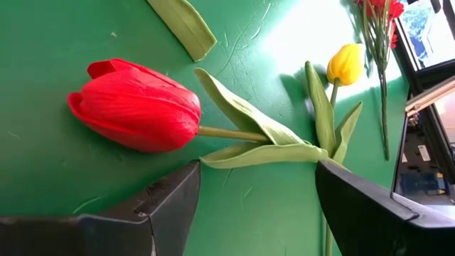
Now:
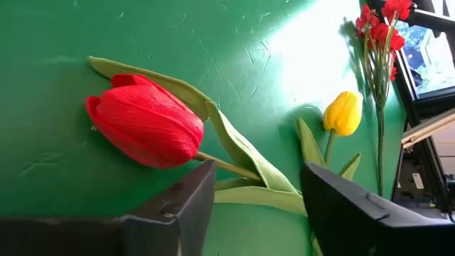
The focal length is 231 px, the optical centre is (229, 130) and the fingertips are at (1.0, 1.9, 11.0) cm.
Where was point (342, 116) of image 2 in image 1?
[346, 65]
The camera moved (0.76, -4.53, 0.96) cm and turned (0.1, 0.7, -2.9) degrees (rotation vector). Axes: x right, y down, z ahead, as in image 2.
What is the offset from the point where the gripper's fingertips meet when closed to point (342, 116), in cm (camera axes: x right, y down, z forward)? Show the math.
Match in image 1: (346, 65)
Lens distortion: small
Without the rotation = (346, 65) rotated by (-0.1, -0.7, 2.9) degrees = (346, 72)
Parallax in y = 72 - 116 = -44 px
Pixels from centre = 72 - 130 = -58 px
Depth = (focal length · move down - pixels from centre · move ahead) / parallax = (231 · (-4.53) - (-58) · 0.96) / (-44) = (-1046.43 - (-55.68)) / (-44) = -990.75 / (-44) = 22.5 cm
Right of the camera = (x - centre x) · depth / focal length = (342 - 229) · 22.5 / 231 = 11.0 cm
Down from the camera = (y - centre y) · depth / focal length = (116 - 130) · 22.5 / 231 = -1.4 cm
Offset = (right, down, depth) - fingertips = (11.0, -1.4, 22.5) - (1.0, 1.9, 11.0) = (10.0, -3.3, 11.5) cm
Would closing now pinch that exact spot? no
